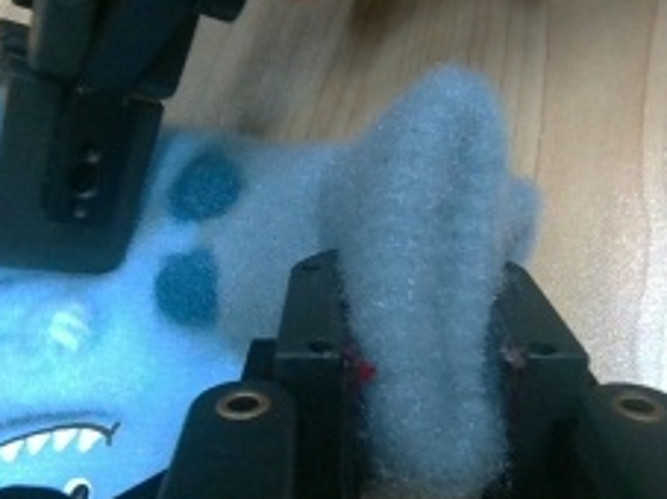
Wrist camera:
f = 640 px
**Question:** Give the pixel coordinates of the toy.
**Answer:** (x=427, y=271)

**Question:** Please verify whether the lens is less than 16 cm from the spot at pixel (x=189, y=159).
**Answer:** yes

